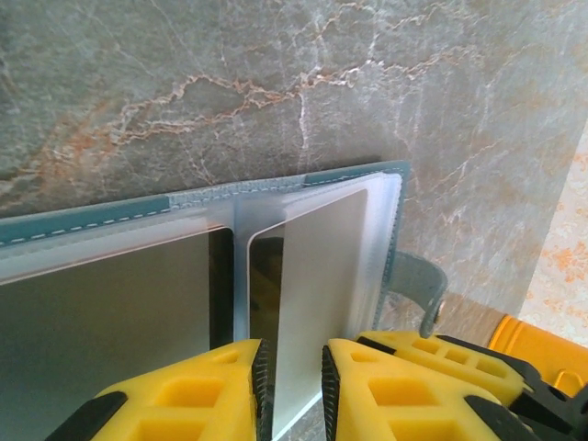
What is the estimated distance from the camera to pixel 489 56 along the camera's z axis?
0.188 m

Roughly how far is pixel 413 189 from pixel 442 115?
3.7 centimetres

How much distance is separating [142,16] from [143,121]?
0.020 metres

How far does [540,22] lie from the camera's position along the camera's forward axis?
0.746 ft

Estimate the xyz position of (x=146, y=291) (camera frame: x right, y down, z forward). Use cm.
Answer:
(-3.1, 1.5, 7.8)

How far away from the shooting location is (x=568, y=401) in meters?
0.126

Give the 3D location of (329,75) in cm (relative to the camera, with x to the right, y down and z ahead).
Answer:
(1.2, -4.5, 11.1)

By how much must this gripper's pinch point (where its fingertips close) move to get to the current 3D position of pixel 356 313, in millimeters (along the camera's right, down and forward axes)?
(26, 4, 56)

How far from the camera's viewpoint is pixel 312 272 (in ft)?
0.380

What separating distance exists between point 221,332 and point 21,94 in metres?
0.069

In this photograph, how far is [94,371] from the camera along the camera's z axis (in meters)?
0.075

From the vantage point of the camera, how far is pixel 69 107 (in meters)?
0.066

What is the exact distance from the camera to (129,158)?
7.6cm

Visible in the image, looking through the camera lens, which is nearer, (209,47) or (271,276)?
(209,47)

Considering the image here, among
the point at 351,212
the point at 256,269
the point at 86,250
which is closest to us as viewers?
the point at 86,250

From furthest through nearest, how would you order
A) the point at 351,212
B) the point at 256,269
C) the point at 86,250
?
1. the point at 351,212
2. the point at 256,269
3. the point at 86,250

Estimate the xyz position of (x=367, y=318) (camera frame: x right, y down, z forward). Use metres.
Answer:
(0.035, 0.043, 0.162)

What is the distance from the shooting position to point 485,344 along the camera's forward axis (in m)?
0.398

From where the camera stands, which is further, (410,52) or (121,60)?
(410,52)

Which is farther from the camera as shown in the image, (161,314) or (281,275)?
(281,275)

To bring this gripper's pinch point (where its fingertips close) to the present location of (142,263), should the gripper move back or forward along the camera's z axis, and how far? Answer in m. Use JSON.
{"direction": "back", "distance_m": 0.018}

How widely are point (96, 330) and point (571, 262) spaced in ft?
2.037

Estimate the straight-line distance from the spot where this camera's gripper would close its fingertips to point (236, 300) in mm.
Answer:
21

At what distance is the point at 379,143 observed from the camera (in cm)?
14.0

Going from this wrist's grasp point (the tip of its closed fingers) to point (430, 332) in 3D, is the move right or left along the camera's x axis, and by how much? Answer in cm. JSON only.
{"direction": "right", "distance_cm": 5.1}

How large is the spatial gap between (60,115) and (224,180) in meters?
0.040

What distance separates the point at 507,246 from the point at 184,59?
35.2 cm
